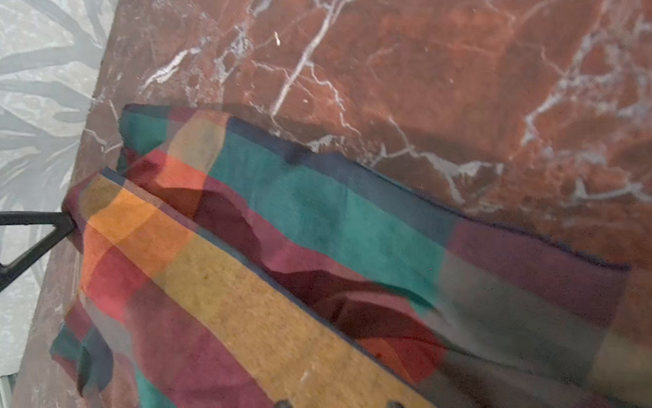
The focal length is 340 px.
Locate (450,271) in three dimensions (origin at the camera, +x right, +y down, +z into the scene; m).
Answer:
(0.045, 0.023, 0.122)

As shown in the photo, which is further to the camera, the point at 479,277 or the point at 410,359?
the point at 410,359

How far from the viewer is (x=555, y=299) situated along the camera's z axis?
10.2 cm

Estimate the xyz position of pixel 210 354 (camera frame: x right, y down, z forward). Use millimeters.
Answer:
(-62, 76, 184)

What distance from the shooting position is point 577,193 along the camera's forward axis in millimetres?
128

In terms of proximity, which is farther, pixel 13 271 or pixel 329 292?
pixel 13 271

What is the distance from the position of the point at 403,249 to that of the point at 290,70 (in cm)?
16.1

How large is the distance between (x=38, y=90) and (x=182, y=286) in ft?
1.72

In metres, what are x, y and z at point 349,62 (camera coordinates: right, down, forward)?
(0.014, -0.079, 0.213)

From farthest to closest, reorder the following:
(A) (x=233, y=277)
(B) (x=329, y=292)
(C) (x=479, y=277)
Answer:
1. (A) (x=233, y=277)
2. (B) (x=329, y=292)
3. (C) (x=479, y=277)

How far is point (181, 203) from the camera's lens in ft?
0.88

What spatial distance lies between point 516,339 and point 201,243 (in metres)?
0.18

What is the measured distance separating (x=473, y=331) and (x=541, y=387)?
0.03 m

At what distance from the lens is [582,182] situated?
0.420ft

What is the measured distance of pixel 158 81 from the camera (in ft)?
1.26

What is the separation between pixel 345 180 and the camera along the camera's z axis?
159mm

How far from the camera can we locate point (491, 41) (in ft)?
0.53

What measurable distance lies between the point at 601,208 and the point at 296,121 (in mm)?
172

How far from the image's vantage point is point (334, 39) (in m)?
0.23

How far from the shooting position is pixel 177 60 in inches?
14.28

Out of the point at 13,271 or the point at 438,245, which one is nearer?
the point at 438,245

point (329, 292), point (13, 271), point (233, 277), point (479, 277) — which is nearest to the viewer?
point (479, 277)

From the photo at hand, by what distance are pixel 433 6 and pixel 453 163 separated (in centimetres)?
8.1
